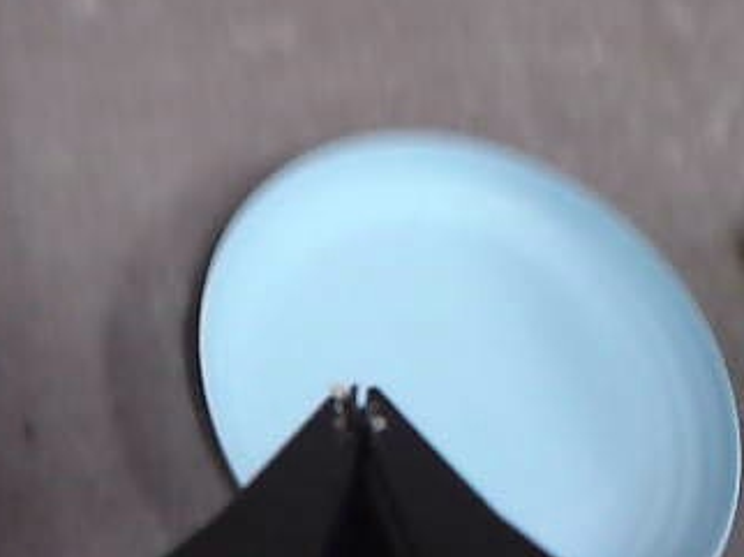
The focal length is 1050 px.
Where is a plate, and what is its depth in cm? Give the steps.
Position in the image: (435, 269)
Edges: (213, 261), (738, 440)
Apparent size = √((738 - 213)² + (440 - 261)²) = 555 px
Physical size ≈ 21.0 cm
Depth = focal length · physical size / apparent size = 1050 · 21.0 / 555 = 39.7 cm
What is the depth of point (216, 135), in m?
0.428
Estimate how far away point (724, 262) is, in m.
0.478
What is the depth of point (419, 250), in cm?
41.9
